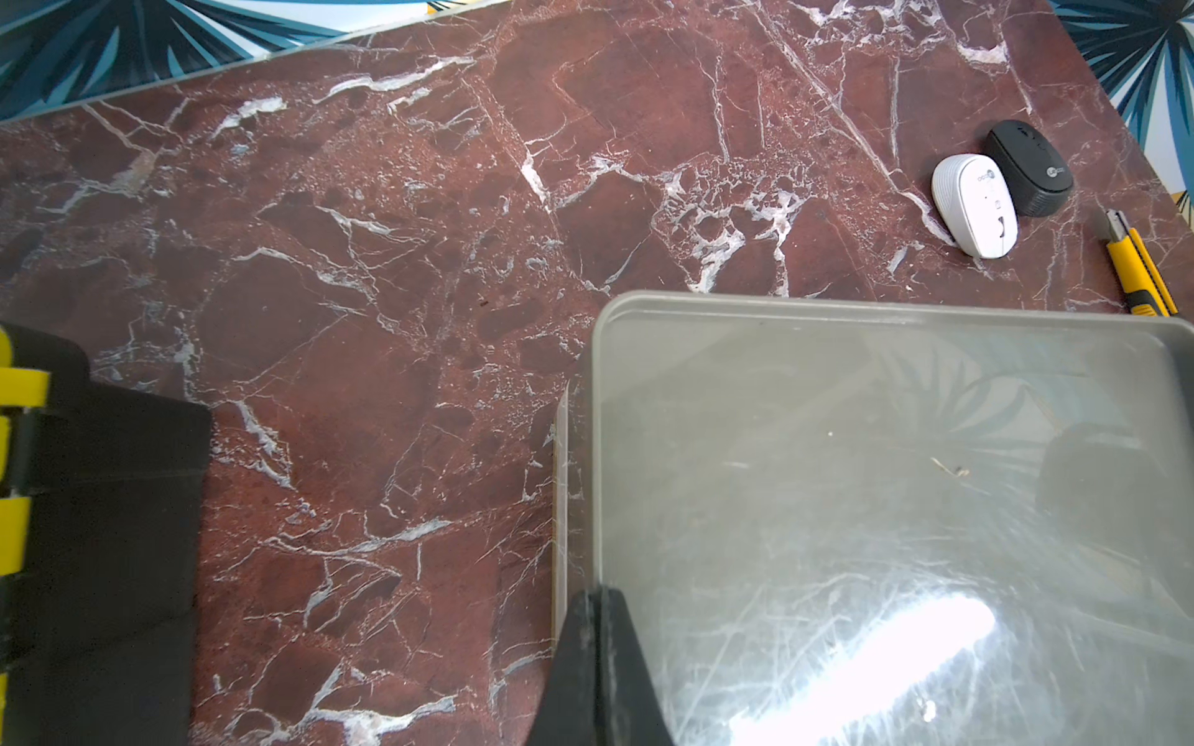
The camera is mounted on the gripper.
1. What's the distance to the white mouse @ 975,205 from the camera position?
37.9cm
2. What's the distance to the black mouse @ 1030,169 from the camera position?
39.7cm
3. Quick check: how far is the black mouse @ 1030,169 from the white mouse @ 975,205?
8.0cm
